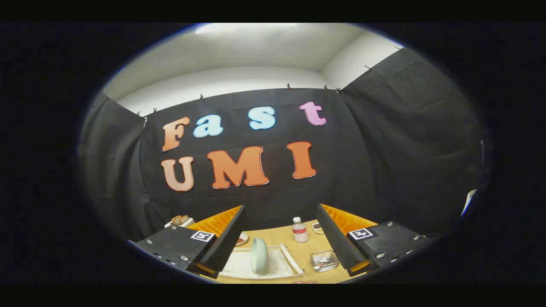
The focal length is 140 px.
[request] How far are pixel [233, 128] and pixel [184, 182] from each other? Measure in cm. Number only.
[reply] 54.0
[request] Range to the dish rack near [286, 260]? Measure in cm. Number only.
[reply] 40.4
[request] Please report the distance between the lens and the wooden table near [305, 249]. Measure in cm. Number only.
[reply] 47.5
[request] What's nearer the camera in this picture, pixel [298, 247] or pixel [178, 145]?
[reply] pixel [298, 247]
